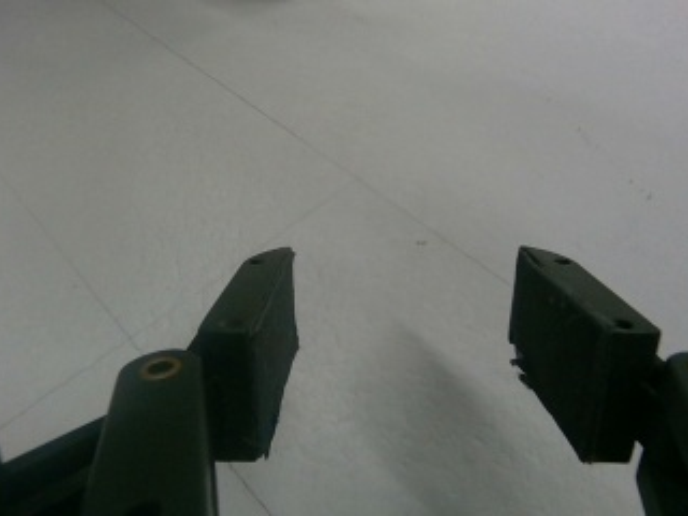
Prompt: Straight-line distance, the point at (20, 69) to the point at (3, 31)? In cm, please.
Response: 4 centimeters

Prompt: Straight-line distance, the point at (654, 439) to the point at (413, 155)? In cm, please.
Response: 14 centimeters

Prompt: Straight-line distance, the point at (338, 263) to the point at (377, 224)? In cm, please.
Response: 2 centimeters

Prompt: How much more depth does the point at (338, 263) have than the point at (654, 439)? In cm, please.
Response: 9 centimeters

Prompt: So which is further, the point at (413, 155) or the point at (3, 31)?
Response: the point at (3, 31)

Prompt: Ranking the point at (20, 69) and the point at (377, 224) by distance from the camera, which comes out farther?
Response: the point at (20, 69)

